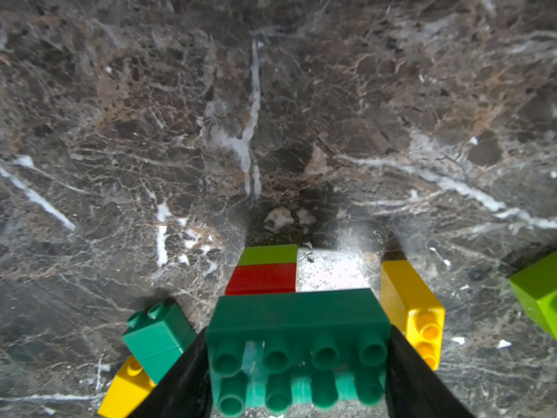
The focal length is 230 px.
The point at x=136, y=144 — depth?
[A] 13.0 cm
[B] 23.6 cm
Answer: [A]
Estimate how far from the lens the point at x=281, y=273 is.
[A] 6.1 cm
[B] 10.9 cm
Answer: [B]
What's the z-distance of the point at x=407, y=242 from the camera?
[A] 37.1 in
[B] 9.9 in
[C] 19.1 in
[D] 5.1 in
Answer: [D]
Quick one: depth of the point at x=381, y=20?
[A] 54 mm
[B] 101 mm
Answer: [B]
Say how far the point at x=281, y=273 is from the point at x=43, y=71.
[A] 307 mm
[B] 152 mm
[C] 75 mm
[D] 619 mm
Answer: [B]
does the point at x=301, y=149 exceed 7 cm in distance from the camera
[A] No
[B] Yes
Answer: [B]
